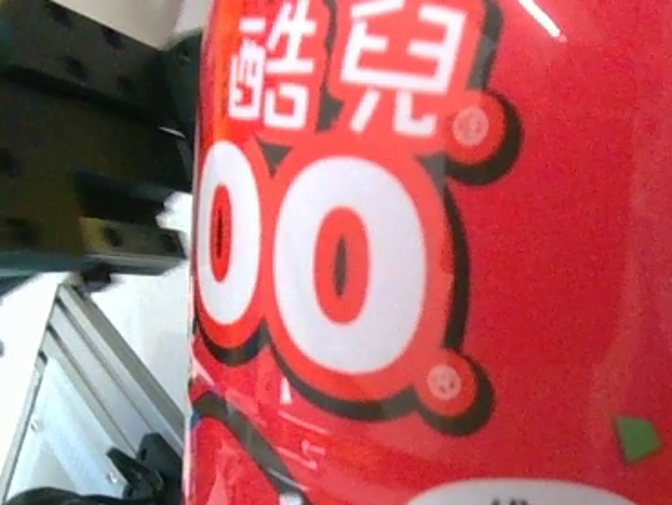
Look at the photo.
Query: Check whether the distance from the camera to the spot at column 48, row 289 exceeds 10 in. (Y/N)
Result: Y
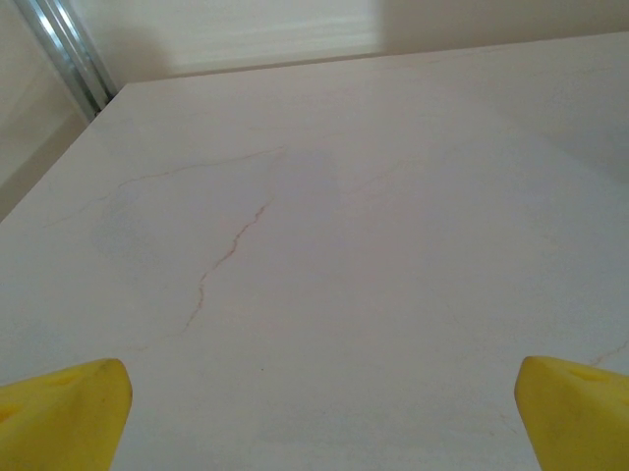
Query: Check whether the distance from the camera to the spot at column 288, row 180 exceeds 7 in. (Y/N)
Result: Y
